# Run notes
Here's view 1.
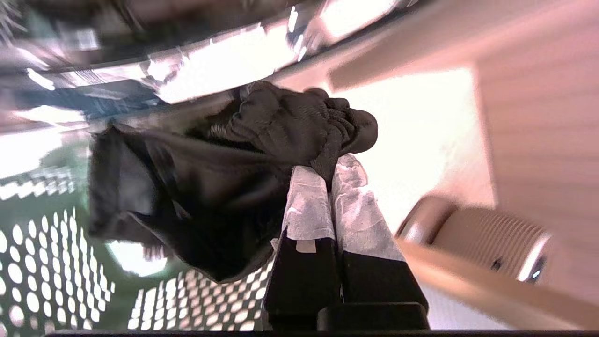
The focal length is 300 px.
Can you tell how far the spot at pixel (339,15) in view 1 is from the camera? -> 21.8 cm or so.
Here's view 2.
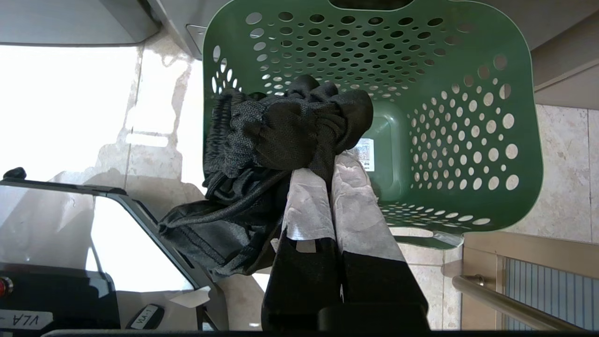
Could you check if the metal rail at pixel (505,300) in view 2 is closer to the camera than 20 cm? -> no
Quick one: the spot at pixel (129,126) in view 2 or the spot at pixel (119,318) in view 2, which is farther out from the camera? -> The spot at pixel (129,126) in view 2 is more distant.
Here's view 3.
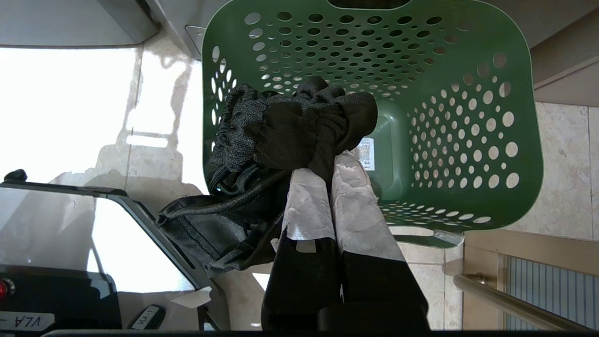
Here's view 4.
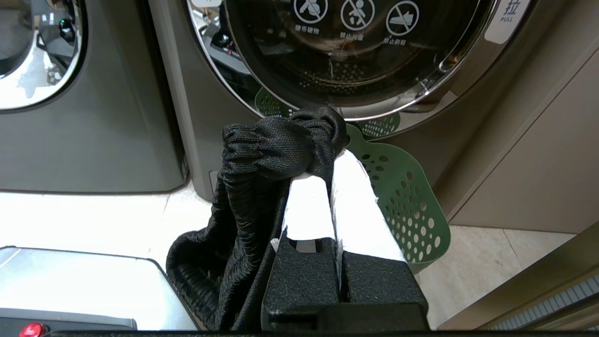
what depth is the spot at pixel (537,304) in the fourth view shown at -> It's 45.9 cm away.
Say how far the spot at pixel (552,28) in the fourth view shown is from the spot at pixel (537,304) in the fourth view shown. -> About 46.6 cm.
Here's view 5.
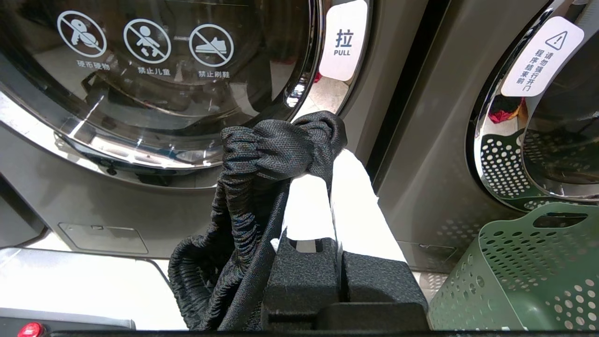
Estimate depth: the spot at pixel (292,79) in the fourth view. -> The spot at pixel (292,79) in the fourth view sits about 56.4 cm away.
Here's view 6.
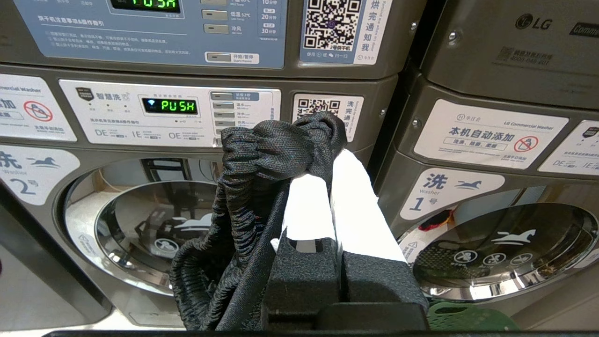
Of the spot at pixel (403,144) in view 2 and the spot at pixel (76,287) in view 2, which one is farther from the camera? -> the spot at pixel (403,144) in view 2
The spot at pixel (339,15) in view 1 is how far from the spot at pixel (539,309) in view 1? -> That's roughly 34.1 cm.
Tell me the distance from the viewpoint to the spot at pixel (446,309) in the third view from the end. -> Looks like 75.9 cm.
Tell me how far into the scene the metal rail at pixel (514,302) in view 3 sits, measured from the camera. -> The metal rail at pixel (514,302) in view 3 sits about 41.5 cm away.
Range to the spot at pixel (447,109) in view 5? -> 43.7 cm from the camera.
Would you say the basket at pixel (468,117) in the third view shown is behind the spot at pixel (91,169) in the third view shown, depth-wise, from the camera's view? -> no
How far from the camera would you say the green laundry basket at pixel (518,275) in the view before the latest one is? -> About 71.9 cm from the camera.
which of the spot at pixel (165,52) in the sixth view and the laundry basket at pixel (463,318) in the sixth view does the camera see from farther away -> Farther: the laundry basket at pixel (463,318) in the sixth view
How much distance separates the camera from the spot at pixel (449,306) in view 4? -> About 76.8 cm.
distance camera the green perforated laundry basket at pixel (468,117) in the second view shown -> It's roughly 45.9 cm from the lens.
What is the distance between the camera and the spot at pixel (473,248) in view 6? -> 71.8 cm or so.
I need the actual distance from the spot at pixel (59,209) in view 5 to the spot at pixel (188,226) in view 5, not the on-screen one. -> Just about 24.5 cm.
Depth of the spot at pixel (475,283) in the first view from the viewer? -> It's 36.7 cm away.
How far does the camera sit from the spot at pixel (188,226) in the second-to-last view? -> Around 64.2 cm.
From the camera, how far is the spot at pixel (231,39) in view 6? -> Close to 35.3 cm.
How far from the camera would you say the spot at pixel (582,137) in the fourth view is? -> It's roughly 64.5 cm from the lens.
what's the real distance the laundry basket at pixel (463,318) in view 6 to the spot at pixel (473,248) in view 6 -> I'd say 39.0 cm.
